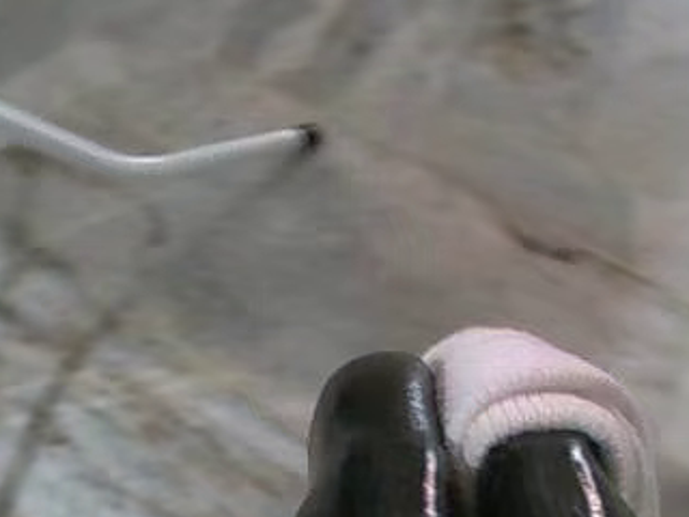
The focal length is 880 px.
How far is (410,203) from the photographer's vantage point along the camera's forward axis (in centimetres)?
91.6

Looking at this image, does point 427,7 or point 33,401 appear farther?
point 427,7

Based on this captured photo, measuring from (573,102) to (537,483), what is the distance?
93.4 centimetres

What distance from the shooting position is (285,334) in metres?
0.854

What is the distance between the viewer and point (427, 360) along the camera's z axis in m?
0.094

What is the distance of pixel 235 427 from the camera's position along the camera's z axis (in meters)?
0.809

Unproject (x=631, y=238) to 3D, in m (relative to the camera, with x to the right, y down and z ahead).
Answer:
(0.281, -0.019, 0.846)

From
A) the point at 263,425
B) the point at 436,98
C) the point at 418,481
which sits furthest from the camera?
the point at 436,98

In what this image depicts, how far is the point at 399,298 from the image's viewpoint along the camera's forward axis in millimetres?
854

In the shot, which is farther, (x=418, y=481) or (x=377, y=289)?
(x=377, y=289)

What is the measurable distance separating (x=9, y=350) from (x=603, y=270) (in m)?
0.603

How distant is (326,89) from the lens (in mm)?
1037

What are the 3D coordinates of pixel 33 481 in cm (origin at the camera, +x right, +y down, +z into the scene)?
(-29.3, 21.1, 81.9)

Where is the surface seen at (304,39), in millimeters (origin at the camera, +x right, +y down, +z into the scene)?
(-47, -262, 1096)

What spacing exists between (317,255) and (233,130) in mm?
216

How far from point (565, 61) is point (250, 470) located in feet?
1.867

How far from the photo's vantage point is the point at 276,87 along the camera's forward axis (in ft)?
3.465

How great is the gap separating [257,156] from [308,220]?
0.381 feet

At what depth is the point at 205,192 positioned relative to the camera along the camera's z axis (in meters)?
0.977

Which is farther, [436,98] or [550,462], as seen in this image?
[436,98]

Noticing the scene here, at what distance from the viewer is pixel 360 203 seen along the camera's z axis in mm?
928

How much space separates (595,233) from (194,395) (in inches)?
16.57

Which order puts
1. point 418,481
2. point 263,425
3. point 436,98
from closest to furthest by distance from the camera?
point 418,481, point 263,425, point 436,98
